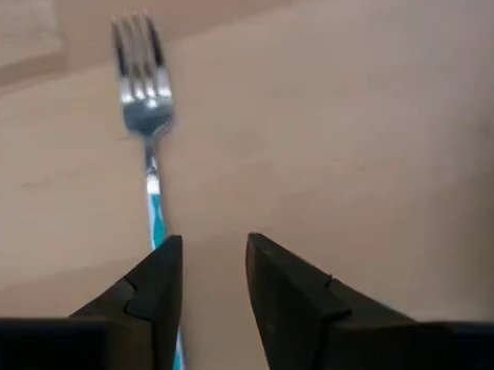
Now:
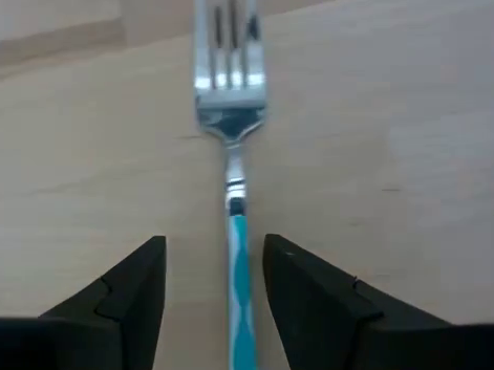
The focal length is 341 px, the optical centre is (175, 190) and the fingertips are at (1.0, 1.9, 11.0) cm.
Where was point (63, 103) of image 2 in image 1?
[25, 119]
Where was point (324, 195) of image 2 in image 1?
[220, 177]
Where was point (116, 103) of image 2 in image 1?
[65, 116]
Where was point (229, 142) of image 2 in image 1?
[146, 140]
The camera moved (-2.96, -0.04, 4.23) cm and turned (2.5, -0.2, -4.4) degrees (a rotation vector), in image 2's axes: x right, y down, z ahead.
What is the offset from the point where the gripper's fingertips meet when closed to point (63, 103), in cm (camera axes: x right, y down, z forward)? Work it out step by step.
In image 1: (25, 119)
Lens distortion: small
Corrected for the turn = (25, 119) rotated by (-2.5, 0.2, 4.4) degrees = (33, 123)
Shift in x = 33 − 63 = -30 px
Pixels from centre = 33 − 175 = -142 px
Depth = (focal length × move right − pixels from centre × move ahead) ÷ shift = (341 × (-2.96) − (-142) × 4.23) ÷ (-30) = (-1009.36 − (-600.66)) ÷ (-30) = -408.7 ÷ (-30) = 13.6 cm
Right of the camera = (x − centre x) × depth ÷ focal length = (63 − 175) × 13.6 ÷ 341 = -4.5 cm
Down from the camera = (y − centre y) × depth ÷ focal length = (103 − 190) × 13.6 ÷ 341 = -3.5 cm
Offset = (right, down, depth) − fingertips = (-4.5, -3.5, 13.6) − (1.0, 1.9, 11.0) = (-5.5, -5.4, 2.6) cm
Would closing now pinch that exact spot? no
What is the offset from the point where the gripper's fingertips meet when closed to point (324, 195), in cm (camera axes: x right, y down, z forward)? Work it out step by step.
In image 1: (220, 177)
Lens distortion: small
Corrected for the turn = (220, 177) rotated by (-2.5, 0.2, 4.4) degrees = (221, 195)
Shift in x = 221 − 324 = -103 px
Pixels from centre = 221 − 175 = 46 px
Depth = (focal length × move right − pixels from centre × move ahead) ÷ shift = (341 × (-2.96) − 46 × 4.23) ÷ (-103) = (-1009.36 − 194.58) ÷ (-103) = -1203.94 ÷ (-103) = 11.7 cm
Right of the camera = (x − centre x) × depth ÷ focal length = (324 − 175) × 11.7 ÷ 341 = 5.1 cm
Down from the camera = (y − centre y) × depth ÷ focal length = (195 − 190) × 11.7 ÷ 341 = 0.2 cm
Offset = (right, down, depth) − fingertips = (5.1, 0.2, 11.7) − (1.0, 1.9, 11.0) = (4.1, -1.7, 0.7) cm
Would closing now pinch that exact spot? maybe
